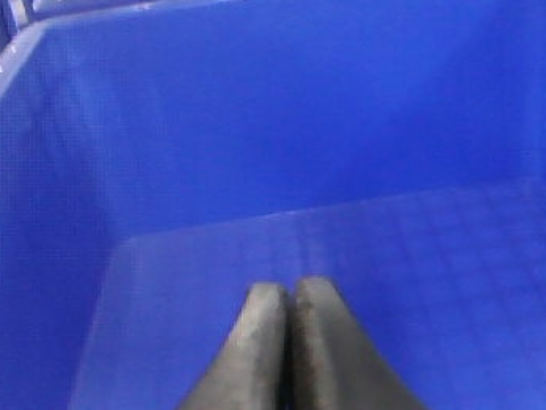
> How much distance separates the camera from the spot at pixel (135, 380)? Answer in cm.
42.4 cm
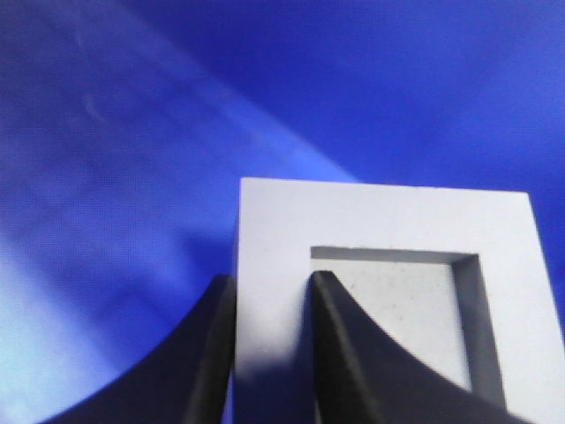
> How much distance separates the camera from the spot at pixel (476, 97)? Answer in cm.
23.4 cm
